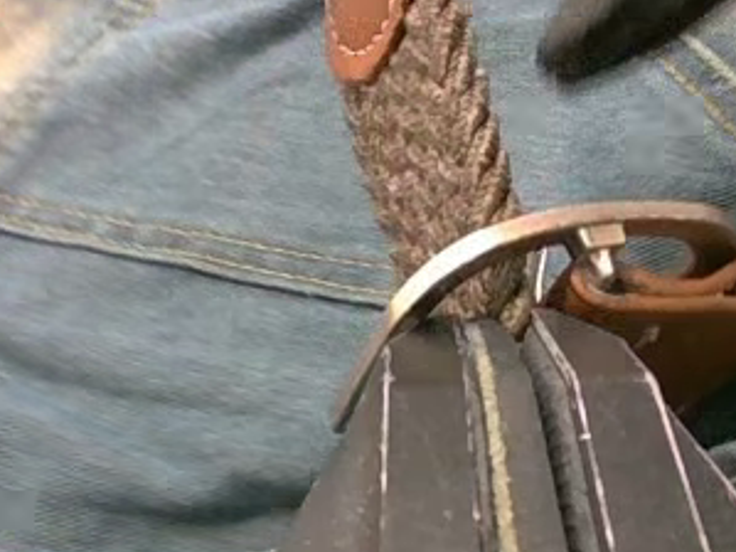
Q1. Looking at this photo, what's the depth of the point at [242, 30]?
A1. I'd say 28.4 cm.

Q2. Please estimate how far the buckle near [530, 257] lies from the braided belt near [432, 146].
A2. Around 1.9 cm.

Q3. In this photo, does the point at [488, 205] lie less than 4.7 cm from the point the shot was taken from?
A3. no

Q4. Estimate depth: the braided belt near [432, 146].
A4. That's 11.3 cm.

Q5. Tell me the distance from the viewpoint to the buckle near [530, 257].
A5. 10.3 cm, roughly.

Q6. Along the viewing direction, how far away is the point at [65, 235]?
A6. Roughly 24.7 cm.

Q7. Which of these two is further from the camera: the point at [284, 375], the point at [638, 13]?
A7. It's the point at [284, 375].

Q8. Say which is more distant from the camera: the point at [178, 548] or the point at [363, 67].
A8. the point at [178, 548]

